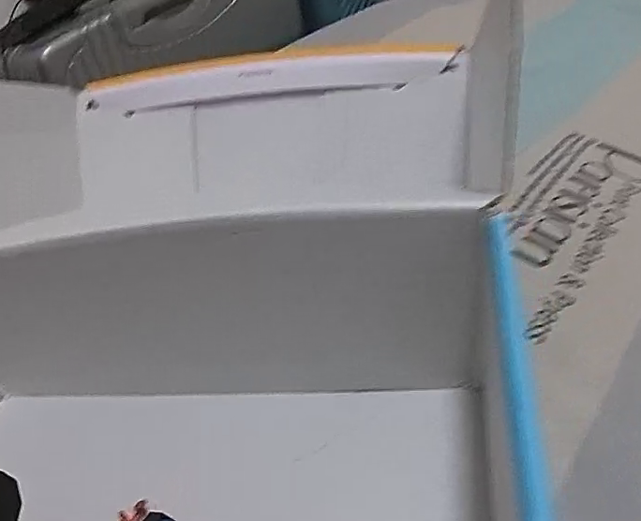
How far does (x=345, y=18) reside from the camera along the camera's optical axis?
0.876m

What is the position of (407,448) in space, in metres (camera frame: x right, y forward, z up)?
(0.044, 0.284, -0.096)

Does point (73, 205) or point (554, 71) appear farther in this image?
point (554, 71)

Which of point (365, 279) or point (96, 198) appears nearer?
point (365, 279)

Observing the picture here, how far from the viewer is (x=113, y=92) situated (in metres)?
0.493

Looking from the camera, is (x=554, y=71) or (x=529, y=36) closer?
(x=554, y=71)

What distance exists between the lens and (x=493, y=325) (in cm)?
22.3

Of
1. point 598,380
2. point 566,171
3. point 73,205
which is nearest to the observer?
point 598,380

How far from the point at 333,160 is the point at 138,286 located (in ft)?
0.770

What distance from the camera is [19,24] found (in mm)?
698

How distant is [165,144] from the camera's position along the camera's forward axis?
0.493 meters

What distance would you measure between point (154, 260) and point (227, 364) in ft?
0.250

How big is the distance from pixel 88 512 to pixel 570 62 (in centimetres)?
67.8

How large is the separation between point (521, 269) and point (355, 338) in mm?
147

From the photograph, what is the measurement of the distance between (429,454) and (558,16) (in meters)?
0.727

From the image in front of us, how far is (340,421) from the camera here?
30.4cm

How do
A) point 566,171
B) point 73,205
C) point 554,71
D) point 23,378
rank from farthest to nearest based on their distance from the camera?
point 554,71
point 73,205
point 566,171
point 23,378

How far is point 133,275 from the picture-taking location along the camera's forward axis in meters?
0.278

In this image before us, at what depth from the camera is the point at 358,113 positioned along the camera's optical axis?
1.519 ft

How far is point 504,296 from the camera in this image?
194mm

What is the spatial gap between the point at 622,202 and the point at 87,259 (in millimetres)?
386

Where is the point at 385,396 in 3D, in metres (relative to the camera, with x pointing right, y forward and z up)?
(0.035, 0.310, -0.075)

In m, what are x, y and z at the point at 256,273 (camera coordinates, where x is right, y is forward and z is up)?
(-0.030, 0.268, -0.005)
